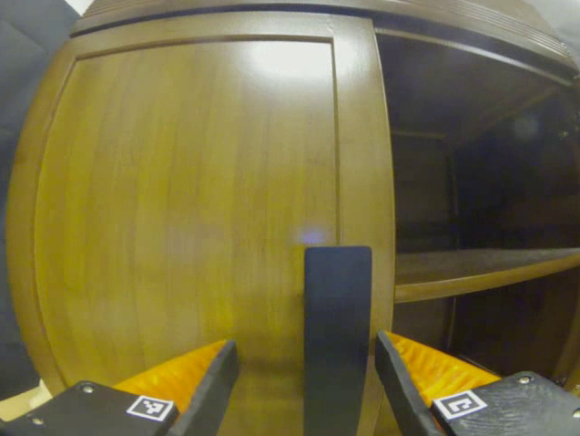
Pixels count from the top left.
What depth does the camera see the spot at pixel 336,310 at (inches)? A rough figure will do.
2 in.
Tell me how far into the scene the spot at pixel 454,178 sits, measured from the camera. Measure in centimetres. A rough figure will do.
17 cm.
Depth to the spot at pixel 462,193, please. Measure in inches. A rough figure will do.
6 in.
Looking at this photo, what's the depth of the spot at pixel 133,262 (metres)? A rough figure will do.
0.06 m.
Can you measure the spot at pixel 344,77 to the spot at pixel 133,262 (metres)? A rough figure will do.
0.07 m.
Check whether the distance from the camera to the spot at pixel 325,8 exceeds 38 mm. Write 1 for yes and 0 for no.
1
